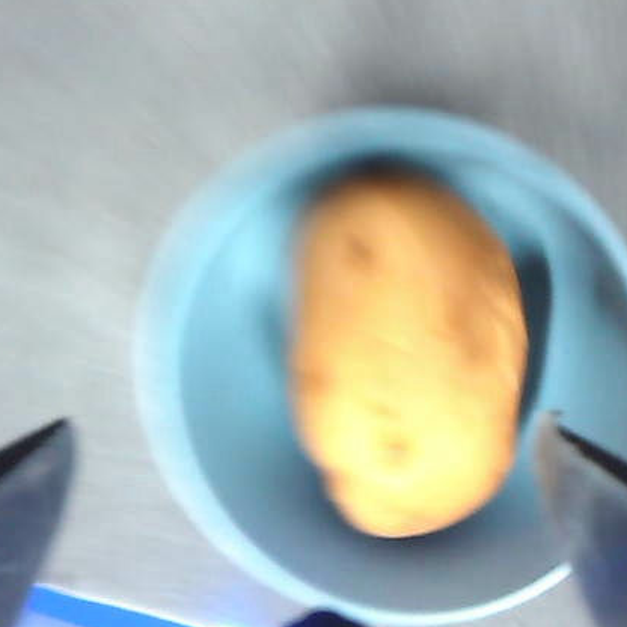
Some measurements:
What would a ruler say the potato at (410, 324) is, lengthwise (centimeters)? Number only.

9.3

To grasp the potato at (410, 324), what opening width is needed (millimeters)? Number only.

58

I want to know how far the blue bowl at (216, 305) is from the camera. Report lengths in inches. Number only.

7.5

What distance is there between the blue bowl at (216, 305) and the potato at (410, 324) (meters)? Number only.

0.061

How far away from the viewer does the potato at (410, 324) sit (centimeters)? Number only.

15.5

